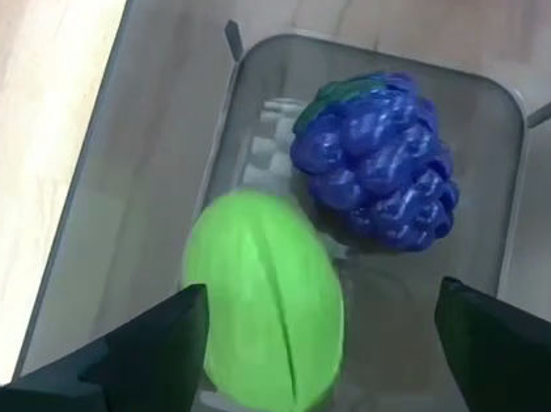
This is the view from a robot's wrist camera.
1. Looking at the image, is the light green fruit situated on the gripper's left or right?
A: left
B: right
A
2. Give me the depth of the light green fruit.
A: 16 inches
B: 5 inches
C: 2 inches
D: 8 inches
B
